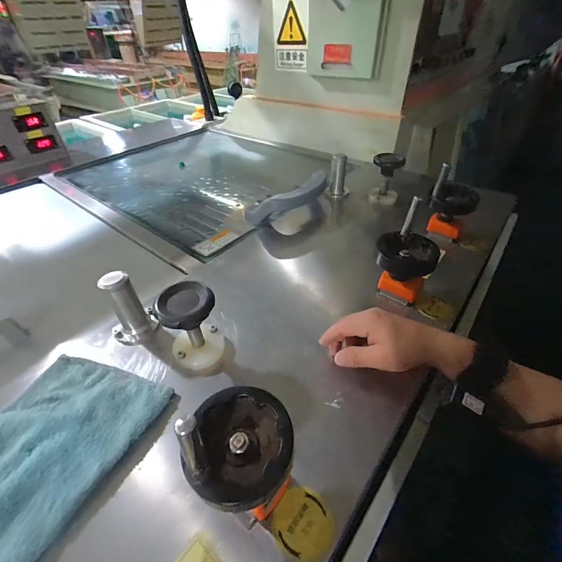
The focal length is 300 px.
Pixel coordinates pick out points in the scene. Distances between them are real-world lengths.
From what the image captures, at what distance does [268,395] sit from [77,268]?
0.600 meters

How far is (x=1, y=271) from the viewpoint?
61.6 centimetres

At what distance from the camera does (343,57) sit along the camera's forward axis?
0.879 meters

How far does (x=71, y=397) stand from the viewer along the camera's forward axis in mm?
381

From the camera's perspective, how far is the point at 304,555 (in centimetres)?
27.6

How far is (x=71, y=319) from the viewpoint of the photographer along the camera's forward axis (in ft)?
2.206

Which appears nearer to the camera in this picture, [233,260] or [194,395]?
[194,395]

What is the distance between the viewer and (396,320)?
37.1 cm

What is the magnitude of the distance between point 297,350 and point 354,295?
9.26 inches

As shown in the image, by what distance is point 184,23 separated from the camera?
1.331 metres

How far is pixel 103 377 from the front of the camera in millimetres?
411

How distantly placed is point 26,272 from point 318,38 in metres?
1.013

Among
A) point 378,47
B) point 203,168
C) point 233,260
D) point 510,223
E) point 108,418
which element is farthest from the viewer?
point 203,168

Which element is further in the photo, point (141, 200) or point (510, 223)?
point (141, 200)

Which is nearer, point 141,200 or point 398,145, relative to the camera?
point 141,200

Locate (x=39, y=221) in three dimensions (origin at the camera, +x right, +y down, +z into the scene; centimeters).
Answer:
(-81.4, -20.2, 100.4)

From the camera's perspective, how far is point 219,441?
27.1 cm

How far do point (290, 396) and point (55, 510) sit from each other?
0.265 meters

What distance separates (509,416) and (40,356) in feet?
2.253

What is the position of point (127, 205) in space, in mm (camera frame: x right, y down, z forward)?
(-425, -210, 826)

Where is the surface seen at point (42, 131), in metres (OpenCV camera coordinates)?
(-0.866, -0.542, 1.082)

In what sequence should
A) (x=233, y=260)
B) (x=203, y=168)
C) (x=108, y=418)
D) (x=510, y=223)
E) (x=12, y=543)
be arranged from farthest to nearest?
(x=203, y=168) → (x=510, y=223) → (x=233, y=260) → (x=108, y=418) → (x=12, y=543)

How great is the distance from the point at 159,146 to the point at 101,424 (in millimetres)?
1150
